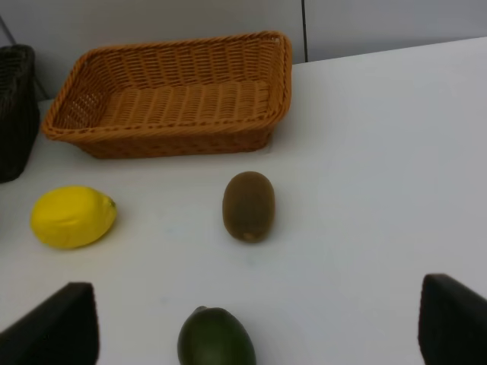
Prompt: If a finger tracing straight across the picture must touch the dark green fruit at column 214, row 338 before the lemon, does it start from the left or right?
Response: Right

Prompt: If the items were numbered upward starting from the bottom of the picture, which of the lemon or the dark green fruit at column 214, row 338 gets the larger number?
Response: The lemon

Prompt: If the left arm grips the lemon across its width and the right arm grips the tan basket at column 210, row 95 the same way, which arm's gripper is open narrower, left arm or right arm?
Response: Left arm

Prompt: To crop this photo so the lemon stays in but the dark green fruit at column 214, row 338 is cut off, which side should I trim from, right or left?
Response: Right

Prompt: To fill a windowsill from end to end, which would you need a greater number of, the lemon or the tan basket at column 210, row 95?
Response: The lemon

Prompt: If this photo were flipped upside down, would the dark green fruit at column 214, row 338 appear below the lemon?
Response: No

